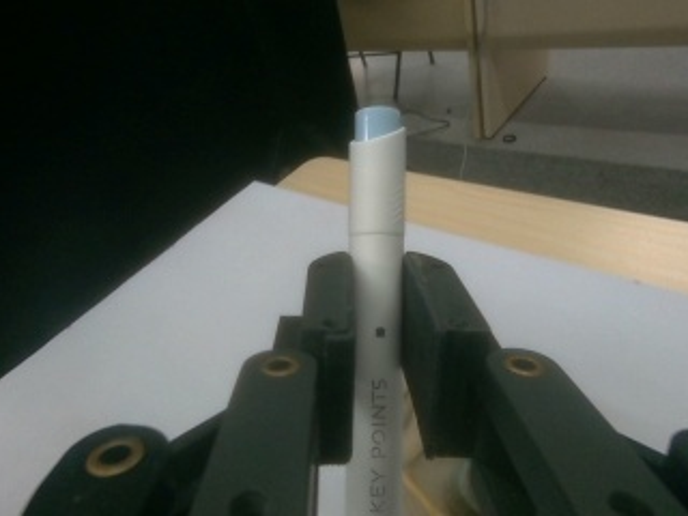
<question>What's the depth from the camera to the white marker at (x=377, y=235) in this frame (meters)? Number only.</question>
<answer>0.087</answer>
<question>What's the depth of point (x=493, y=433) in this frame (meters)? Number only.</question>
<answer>0.069</answer>
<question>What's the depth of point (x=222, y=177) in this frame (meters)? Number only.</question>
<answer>1.194</answer>
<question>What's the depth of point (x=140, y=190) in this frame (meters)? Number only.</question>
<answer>1.020</answer>
